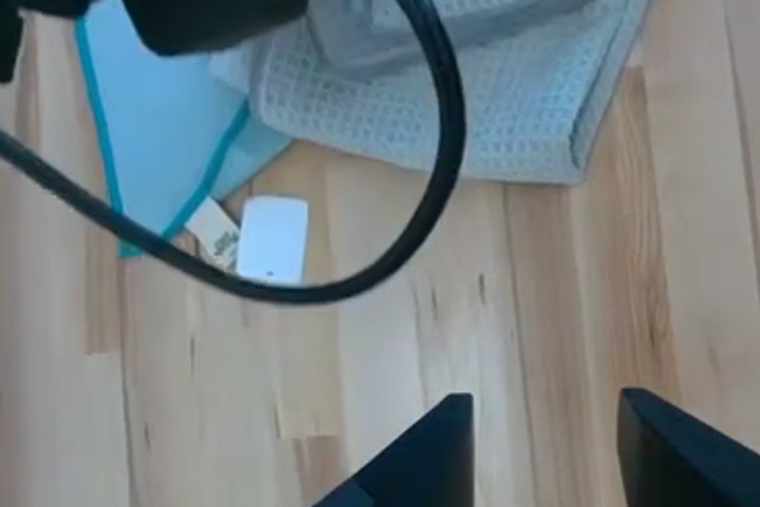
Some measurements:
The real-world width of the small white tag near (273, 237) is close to 38 millimeters.
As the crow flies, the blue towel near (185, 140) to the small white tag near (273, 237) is 79 millimeters.
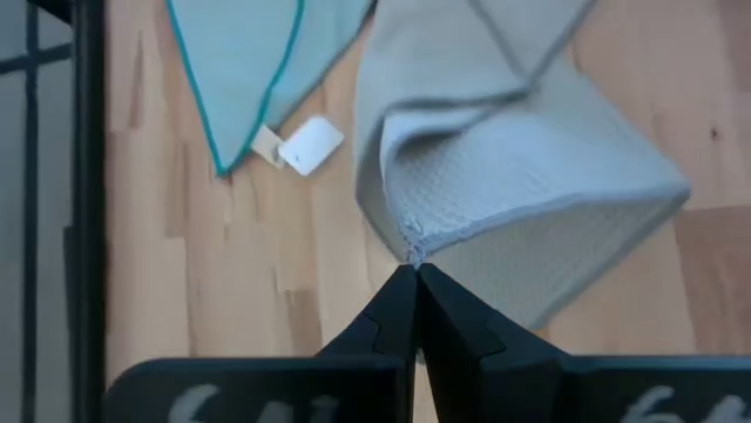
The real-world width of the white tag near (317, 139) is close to 49 millimeters.
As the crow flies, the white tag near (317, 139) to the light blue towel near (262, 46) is 111 millimeters.
